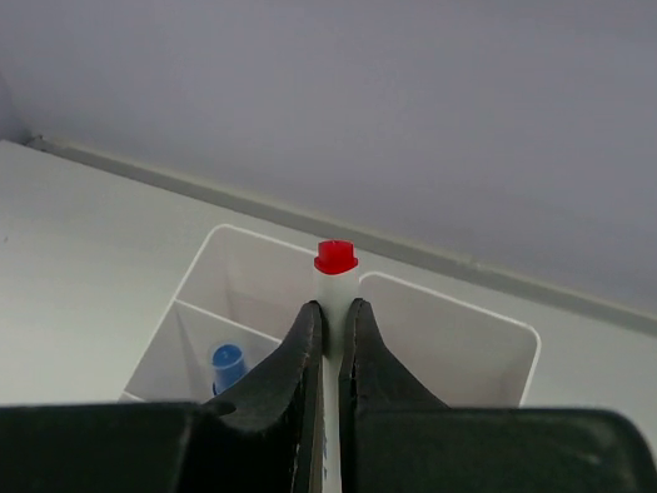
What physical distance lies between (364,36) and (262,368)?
0.34m

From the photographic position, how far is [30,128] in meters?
0.67

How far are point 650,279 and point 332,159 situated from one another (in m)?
0.29

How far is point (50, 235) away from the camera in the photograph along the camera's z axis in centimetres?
51.2

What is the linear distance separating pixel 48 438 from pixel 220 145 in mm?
509

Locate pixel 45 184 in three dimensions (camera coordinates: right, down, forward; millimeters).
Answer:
(-326, -71, 585)

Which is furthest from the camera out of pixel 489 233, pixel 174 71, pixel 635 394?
pixel 174 71

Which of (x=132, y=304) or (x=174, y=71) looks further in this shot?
(x=174, y=71)

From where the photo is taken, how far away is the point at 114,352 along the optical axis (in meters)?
0.40

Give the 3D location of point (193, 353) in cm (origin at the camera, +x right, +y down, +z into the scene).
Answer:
(-8.4, 6.7, 31.2)

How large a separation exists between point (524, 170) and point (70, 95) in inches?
19.89

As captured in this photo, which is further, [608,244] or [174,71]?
[174,71]

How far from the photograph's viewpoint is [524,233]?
0.42 metres

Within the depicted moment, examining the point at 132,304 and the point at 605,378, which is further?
the point at 132,304

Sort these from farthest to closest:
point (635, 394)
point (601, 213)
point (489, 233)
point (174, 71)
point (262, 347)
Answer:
point (174, 71) > point (489, 233) > point (601, 213) > point (635, 394) > point (262, 347)

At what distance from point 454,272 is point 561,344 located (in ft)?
0.38

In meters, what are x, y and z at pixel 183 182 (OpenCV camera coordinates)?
(-0.168, -0.075, 0.584)

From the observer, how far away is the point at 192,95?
0.50 meters

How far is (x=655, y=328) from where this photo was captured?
39.9cm

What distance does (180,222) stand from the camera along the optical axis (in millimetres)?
523

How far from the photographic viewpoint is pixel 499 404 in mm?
257

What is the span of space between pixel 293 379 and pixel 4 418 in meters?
0.06

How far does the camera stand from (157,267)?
1.546 ft
